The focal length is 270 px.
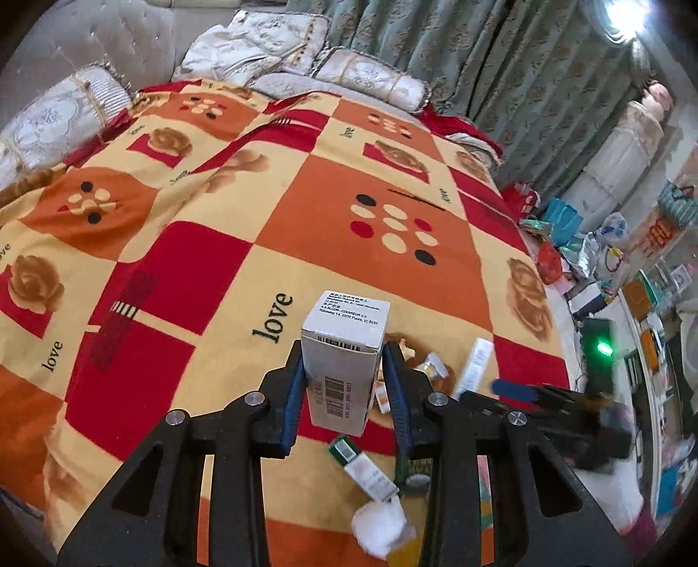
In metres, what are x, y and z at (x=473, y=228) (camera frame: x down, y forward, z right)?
(-0.115, 0.496, 0.259)

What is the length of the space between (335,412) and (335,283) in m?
0.192

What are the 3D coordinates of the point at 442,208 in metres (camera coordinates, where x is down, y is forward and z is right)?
(-0.153, 0.496, 0.193)

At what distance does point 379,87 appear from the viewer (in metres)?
1.167

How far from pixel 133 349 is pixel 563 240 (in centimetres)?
253.6

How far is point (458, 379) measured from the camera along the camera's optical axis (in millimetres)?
273

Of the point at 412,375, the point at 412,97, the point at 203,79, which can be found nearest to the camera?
the point at 412,375

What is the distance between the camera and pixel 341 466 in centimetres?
19.2

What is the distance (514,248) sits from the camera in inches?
20.73

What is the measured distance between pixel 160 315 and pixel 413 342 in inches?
10.45

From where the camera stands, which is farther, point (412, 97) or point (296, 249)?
point (412, 97)

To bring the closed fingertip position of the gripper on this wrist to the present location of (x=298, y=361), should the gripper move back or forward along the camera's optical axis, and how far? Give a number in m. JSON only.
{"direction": "back", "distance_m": 0.029}

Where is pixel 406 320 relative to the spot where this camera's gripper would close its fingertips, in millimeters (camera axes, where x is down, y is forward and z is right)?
(6, 172, 70)

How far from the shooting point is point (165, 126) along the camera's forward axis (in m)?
0.517

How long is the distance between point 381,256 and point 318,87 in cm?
123.8

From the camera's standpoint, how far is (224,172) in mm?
355

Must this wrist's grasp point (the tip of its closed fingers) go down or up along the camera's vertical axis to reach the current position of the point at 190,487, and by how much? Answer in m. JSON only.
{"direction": "down", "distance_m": 0.020}

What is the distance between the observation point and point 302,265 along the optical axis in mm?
300

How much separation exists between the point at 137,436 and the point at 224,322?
138 millimetres

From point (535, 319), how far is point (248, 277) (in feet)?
1.561

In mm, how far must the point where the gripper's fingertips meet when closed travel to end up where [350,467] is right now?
115

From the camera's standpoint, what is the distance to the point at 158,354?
0.628ft

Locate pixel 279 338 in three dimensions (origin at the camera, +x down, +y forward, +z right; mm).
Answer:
(50, 243, -61)

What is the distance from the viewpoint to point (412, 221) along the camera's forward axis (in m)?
0.426

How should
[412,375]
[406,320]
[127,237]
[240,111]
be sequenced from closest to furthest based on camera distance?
[412,375] → [406,320] → [127,237] → [240,111]

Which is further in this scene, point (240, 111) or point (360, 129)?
point (240, 111)

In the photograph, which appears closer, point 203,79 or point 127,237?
point 127,237
